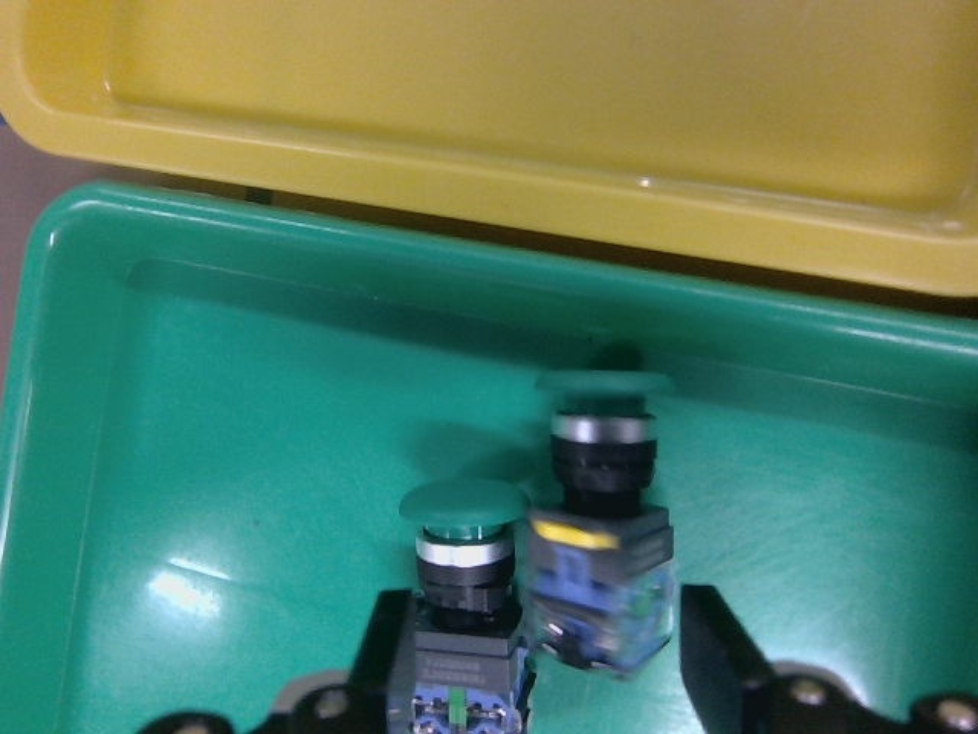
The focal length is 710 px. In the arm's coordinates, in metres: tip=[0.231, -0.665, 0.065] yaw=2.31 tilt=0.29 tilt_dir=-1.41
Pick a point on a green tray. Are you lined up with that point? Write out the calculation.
Green tray: at (229, 459)
Where the gripper would land: (565, 586)
Gap right in the image ~ -0.122 m
Gap up in the image ~ 0.031 m
Image right, in the arm's axes = (cos(yaw), sin(yaw)) = (cos(2.31), sin(2.31)) = (-0.674, 0.739)
Image up, in the arm's axes = (-sin(yaw), cos(yaw)) = (-0.739, -0.674)
Move = gap right * image right + gap up * image up = -0.122 * (-0.674, 0.739) + 0.031 * (-0.739, -0.674) = (0.059, -0.111) m
Target = tip + move = (0.231, -0.665) + (0.059, -0.111) = (0.290, -0.776) m
Length of the move = sqrt(0.059**2 + (-0.111)**2) = 0.126 m
Lined up (within 0.02 m)? 0.126 >= 0.02, so no
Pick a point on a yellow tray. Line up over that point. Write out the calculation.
Yellow tray: at (459, 90)
Where the gripper would land: (565, 586)
Gap right in the image ~ -0.035 m
Gap up in the image ~ 0.151 m
Image right, in the arm's axes = (cos(yaw), sin(yaw)) = (cos(2.31), sin(2.31)) = (-0.674, 0.739)
Image up, in the arm's axes = (-sin(yaw), cos(yaw)) = (-0.739, -0.674)
Move = gap right * image right + gap up * image up = -0.035 * (-0.674, 0.739) + 0.151 * (-0.739, -0.674) = (-0.088, -0.128) m
Target = tip + move = (0.231, -0.665) + (-0.088, -0.128) = (0.143, -0.793) m
Length of the move = sqrt((-0.088)**2 + (-0.128)**2) = 0.155 m
Lined up before the move (within 0.02 m)? 0.155 >= 0.02, so no
